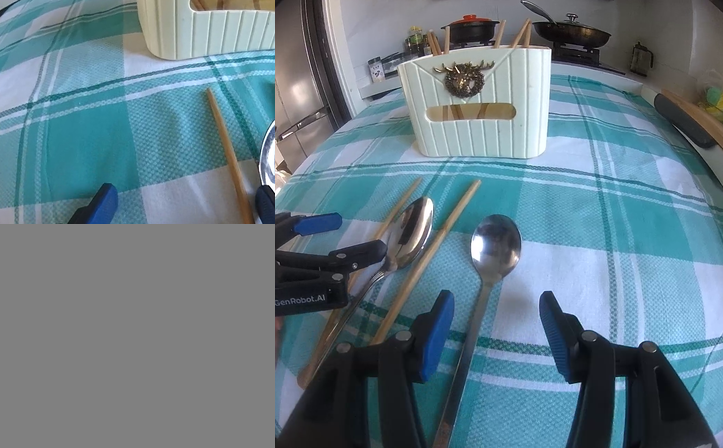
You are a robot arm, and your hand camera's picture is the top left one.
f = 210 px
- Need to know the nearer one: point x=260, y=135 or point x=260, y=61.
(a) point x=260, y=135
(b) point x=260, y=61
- a
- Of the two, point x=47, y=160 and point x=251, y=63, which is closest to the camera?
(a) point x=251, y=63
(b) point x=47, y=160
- b
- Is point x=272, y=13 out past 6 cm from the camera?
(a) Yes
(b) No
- a
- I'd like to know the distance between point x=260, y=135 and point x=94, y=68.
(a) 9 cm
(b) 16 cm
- b
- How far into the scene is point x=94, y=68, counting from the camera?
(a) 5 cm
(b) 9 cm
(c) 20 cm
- c
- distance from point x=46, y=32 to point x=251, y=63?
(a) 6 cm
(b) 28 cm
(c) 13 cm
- b
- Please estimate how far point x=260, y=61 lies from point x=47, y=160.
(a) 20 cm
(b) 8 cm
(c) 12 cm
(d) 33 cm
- a
